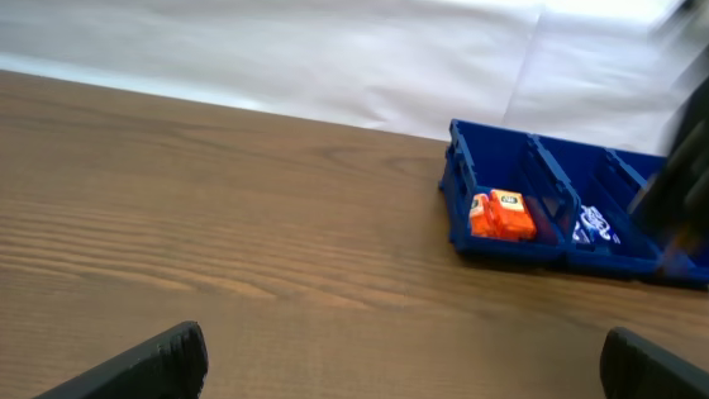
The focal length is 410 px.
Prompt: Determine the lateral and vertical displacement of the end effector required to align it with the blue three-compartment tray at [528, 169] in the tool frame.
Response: 127 millimeters right, then 102 millimeters down

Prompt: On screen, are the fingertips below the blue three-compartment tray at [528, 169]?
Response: yes

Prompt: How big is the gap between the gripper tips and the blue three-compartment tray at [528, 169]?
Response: 401 millimeters

